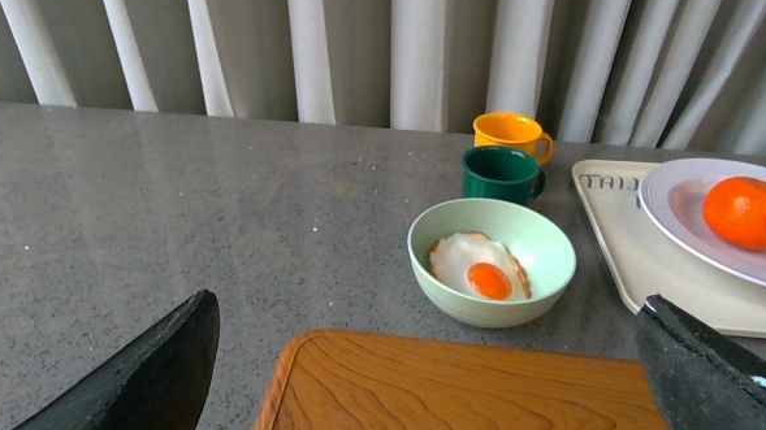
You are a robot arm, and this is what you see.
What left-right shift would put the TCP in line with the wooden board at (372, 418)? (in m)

0.011 meters to the left.

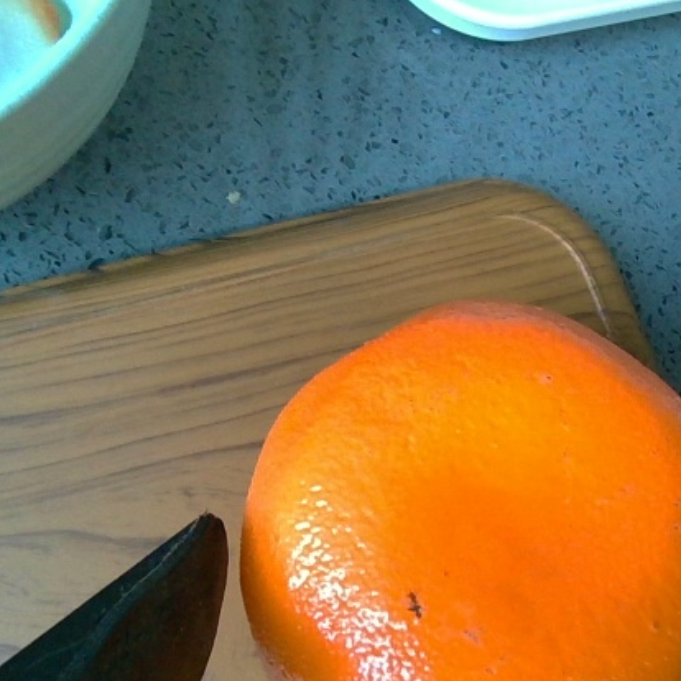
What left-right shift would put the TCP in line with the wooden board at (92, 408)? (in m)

0.075 meters to the left.

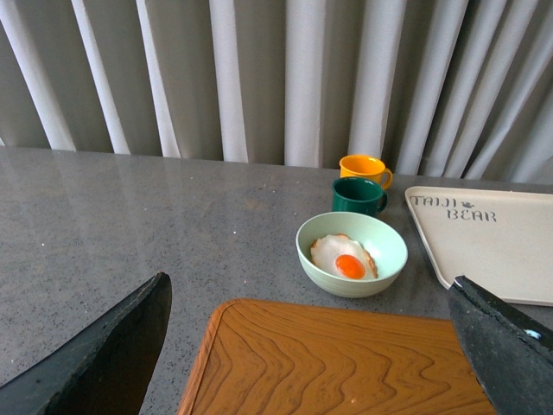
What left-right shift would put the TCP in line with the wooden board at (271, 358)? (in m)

0.013 meters to the left.

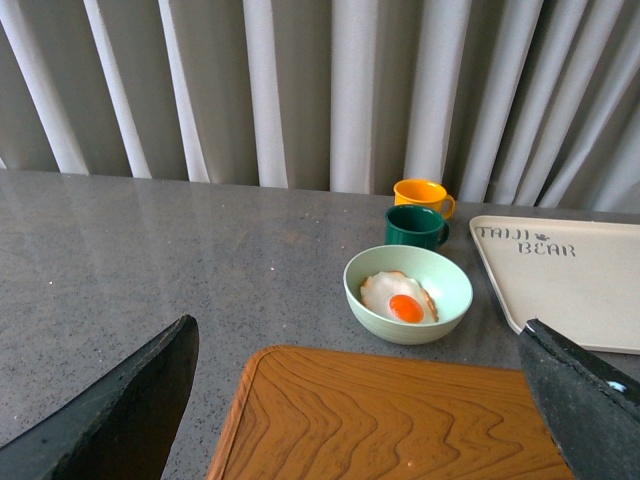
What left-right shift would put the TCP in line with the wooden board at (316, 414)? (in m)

0.011 meters to the left.

